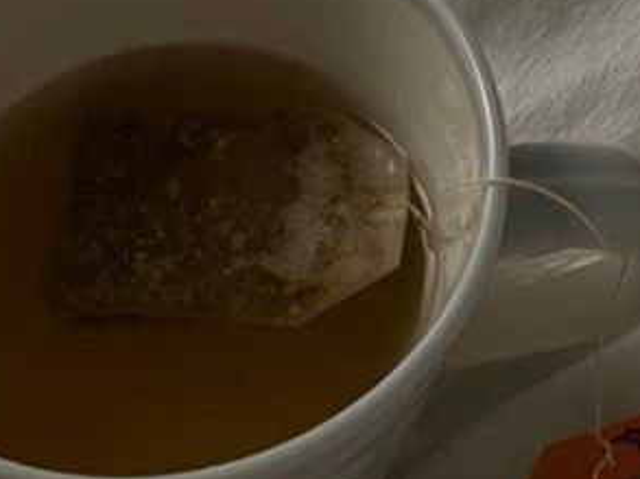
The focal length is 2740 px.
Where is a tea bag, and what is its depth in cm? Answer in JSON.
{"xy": [230, 215], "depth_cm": 36.7}
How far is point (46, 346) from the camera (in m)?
0.358
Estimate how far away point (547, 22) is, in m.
0.409
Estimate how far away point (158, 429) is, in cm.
34.8
